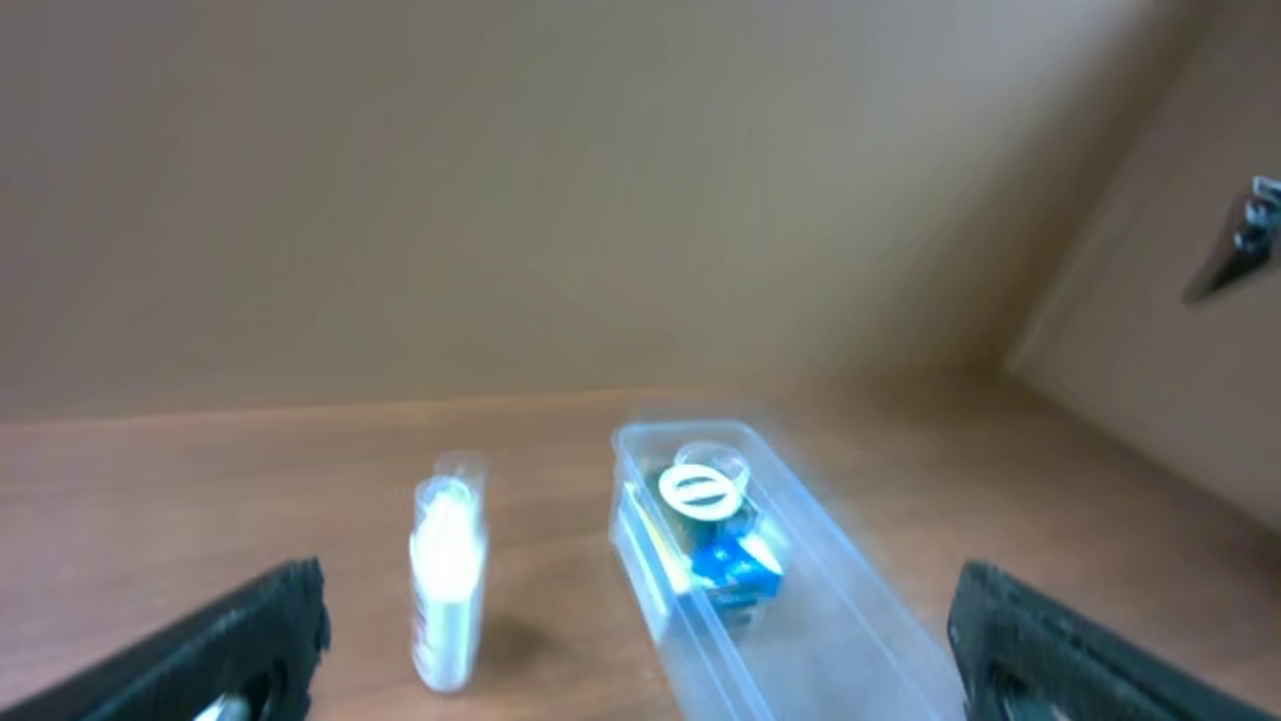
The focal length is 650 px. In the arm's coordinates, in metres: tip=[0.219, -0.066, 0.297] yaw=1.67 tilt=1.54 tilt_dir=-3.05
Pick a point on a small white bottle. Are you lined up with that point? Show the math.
Small white bottle: pixel (451, 537)
Going straight down, the gripper lands: below the image
Offset right in the image ≈ -0.072 m
Offset up in the image ≈ 0.204 m
Image right, in the arm's axes = (cos(yaw), sin(yaw)) = (cos(1.67), sin(1.67)) = (-0.099, 0.995)
Image up, in the arm's axes = (-sin(yaw), cos(yaw)) = (-0.995, -0.099)
Move = offset right × image right + offset up × image up = -0.072 × (-0.099, 0.995) + 0.204 × (-0.995, -0.099) = (-0.196, -0.092) m
New position = tip + move = (0.219, -0.066) + (-0.196, -0.092) = (0.023, -0.158) m
Length of the move = √((-0.196)² + (-0.092)²) = 0.217 m
Lined up (within 0.02 m)? 0.217 ≥ 0.02, so no
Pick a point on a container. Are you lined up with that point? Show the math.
Container: pixel (815, 651)
Going straight down, the gripper lands: below the image
Offset right in the image ≈ 0.187 m
Offset up in the image ≈ 0.256 m
Image right, in the arm's axes = (cos(yaw), sin(yaw)) = (cos(1.67), sin(1.67)) = (-0.099, 0.995)
Image up, in the arm's axes = (-sin(yaw), cos(yaw)) = (-0.995, -0.099)
Move = offset right × image right + offset up × image up = 0.187 × (-0.099, 0.995) + 0.256 × (-0.995, -0.099) = (-0.273, 0.161) m
New position = tip + move = (0.219, -0.066) + (-0.273, 0.161) = (-0.054, 0.095) m
Length of the move = √((-0.273)² + 0.161²) = 0.317 m
Lined up (within 0.02 m)? 0.317 ≥ 0.02, so no
